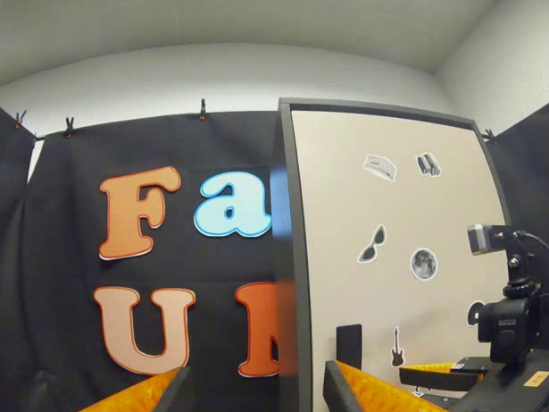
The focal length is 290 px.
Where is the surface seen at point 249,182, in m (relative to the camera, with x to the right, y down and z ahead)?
(-0.075, -0.081, 0.860)

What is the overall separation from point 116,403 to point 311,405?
272 millimetres

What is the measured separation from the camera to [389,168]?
37.9cm

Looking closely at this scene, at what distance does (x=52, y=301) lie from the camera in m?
0.63

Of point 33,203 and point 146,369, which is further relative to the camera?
point 33,203

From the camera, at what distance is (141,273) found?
2.295 ft

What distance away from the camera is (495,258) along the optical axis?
1.106ft

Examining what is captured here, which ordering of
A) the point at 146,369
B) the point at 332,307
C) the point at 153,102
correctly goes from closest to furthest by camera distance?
the point at 332,307 → the point at 146,369 → the point at 153,102

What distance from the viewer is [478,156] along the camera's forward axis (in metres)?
0.41

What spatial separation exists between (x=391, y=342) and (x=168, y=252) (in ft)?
2.06

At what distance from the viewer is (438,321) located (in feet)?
0.97

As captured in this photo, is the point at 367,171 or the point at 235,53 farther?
the point at 235,53

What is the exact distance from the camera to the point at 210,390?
0.59 meters

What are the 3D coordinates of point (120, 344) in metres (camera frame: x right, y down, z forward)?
(-0.431, 0.429, 0.621)

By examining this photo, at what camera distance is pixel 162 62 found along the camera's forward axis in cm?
158.1

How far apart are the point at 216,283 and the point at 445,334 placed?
1.856ft

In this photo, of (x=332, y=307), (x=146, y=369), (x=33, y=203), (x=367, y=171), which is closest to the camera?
(x=332, y=307)

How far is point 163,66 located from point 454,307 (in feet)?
6.51

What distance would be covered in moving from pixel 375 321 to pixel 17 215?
105.1cm

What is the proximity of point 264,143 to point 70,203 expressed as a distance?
0.70 m

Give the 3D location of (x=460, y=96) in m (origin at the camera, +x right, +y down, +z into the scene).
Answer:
(1.293, -0.903, 1.542)

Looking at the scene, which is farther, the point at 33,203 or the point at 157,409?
the point at 33,203

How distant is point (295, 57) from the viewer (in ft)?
5.46
